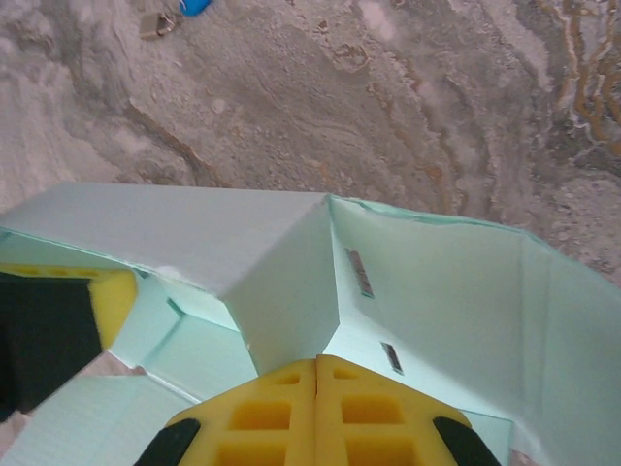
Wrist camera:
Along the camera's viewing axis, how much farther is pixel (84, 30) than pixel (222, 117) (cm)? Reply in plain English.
Estimated 6.6 cm.
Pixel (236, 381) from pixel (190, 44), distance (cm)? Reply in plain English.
Roughly 23.3 cm.
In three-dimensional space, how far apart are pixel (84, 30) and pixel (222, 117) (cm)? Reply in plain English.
Approximately 17.8 cm.
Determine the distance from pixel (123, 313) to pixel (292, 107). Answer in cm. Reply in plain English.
Best guess: 15.1 cm.
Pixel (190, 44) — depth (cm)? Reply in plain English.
27.3 cm from the camera.
